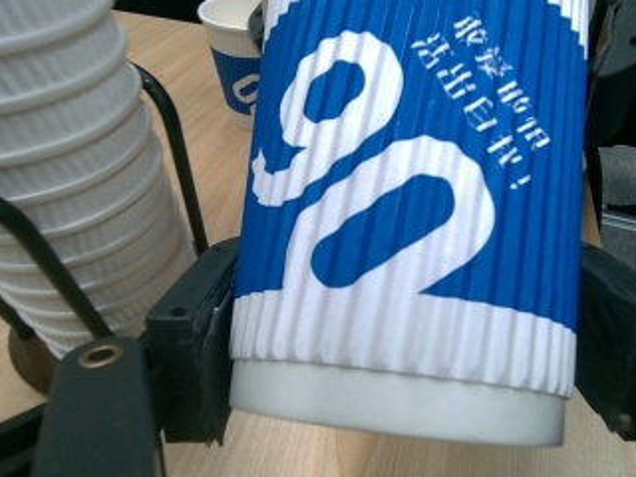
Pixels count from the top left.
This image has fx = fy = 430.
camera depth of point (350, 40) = 0.067m
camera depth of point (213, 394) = 0.076m
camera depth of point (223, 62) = 0.345m
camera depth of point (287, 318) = 0.064m
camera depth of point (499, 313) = 0.059m
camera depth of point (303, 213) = 0.066m
